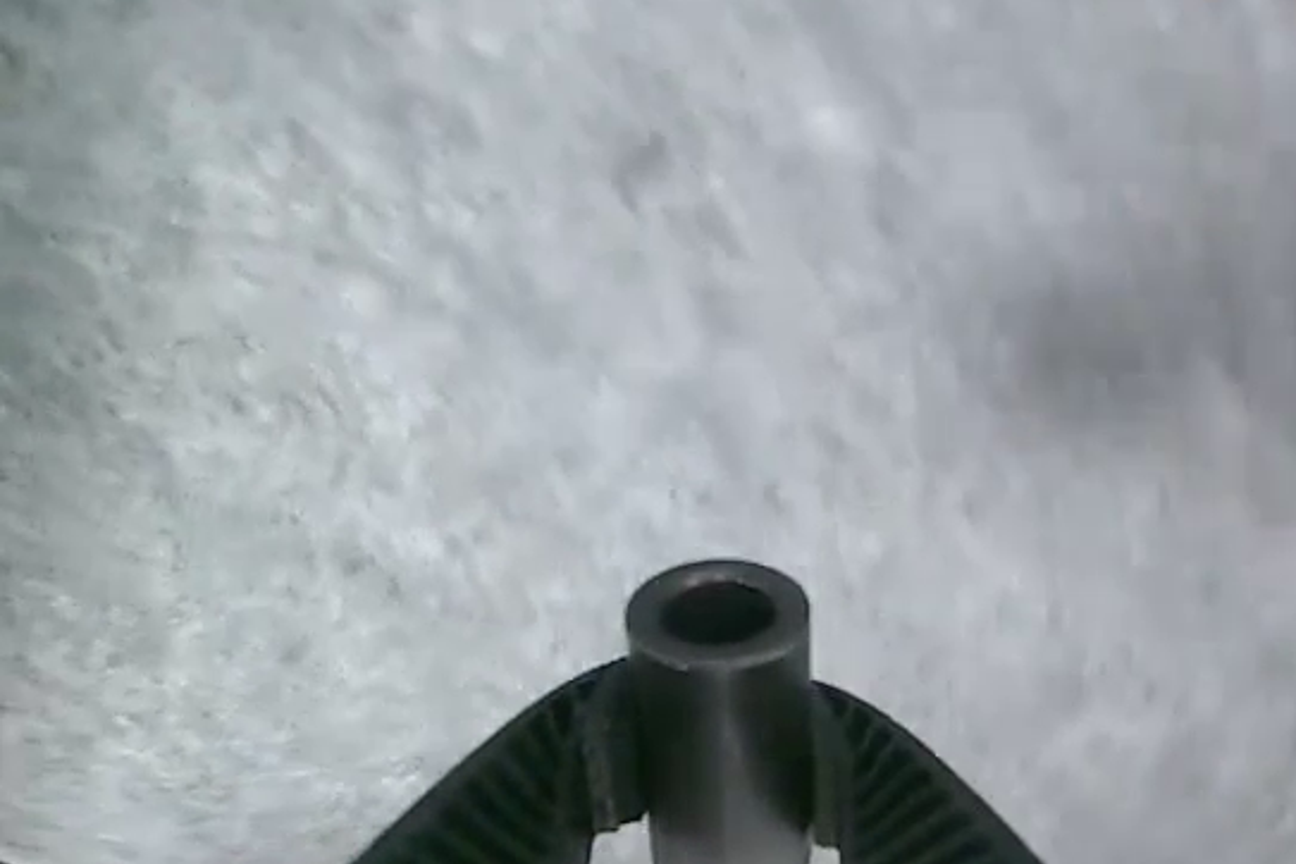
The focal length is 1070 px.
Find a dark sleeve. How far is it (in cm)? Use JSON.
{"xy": [721, 767], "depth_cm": 11.8}
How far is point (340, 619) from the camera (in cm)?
21.2
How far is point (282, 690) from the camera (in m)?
0.221
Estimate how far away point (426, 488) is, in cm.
19.7
